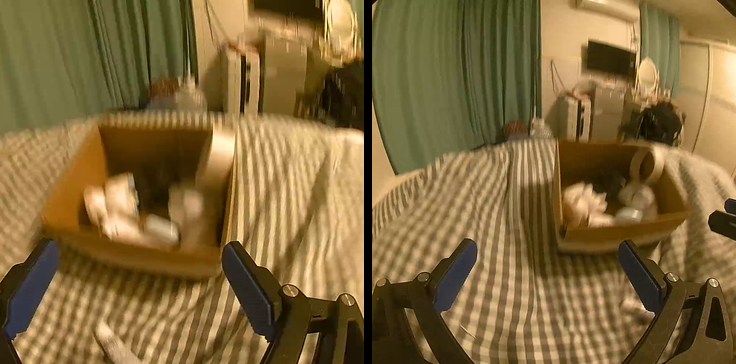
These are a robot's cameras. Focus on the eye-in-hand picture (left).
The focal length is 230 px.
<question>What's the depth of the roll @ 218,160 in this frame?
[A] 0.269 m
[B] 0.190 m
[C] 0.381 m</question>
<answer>A</answer>
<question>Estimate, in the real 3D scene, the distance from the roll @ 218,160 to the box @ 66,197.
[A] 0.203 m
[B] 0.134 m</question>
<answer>A</answer>
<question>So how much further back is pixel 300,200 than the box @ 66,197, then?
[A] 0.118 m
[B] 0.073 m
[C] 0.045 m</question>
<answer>C</answer>
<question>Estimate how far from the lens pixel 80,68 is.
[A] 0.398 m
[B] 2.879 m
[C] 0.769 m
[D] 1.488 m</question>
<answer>D</answer>
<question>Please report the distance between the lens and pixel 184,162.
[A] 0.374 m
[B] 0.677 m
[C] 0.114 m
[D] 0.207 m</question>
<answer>A</answer>
